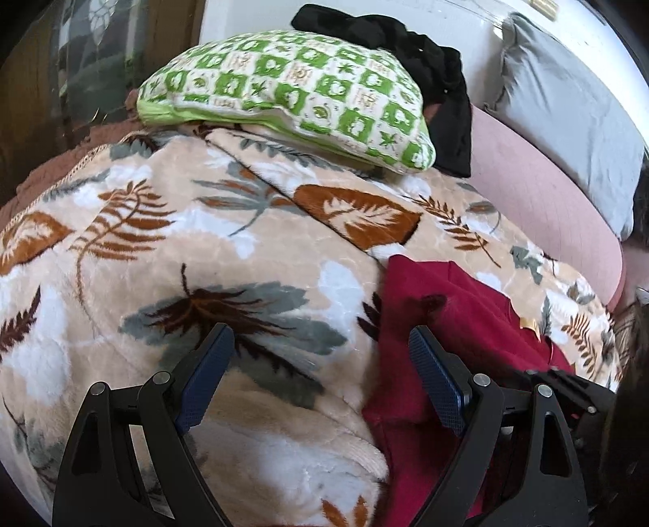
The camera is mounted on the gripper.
pixel (211, 365)-pixel (295, 238) closer to camera: Pixel (211, 365)
range pixel (353, 261) to pixel (285, 253): 6.6 centimeters
real distance pixel (211, 365) to pixel (295, 238): 17.1 centimeters
pixel (411, 217) z distance from camera: 30.4 centimeters
depth separation pixel (121, 300) to pixel (285, 253): 8.3 centimeters
range to pixel (353, 261): 24.1 centimeters
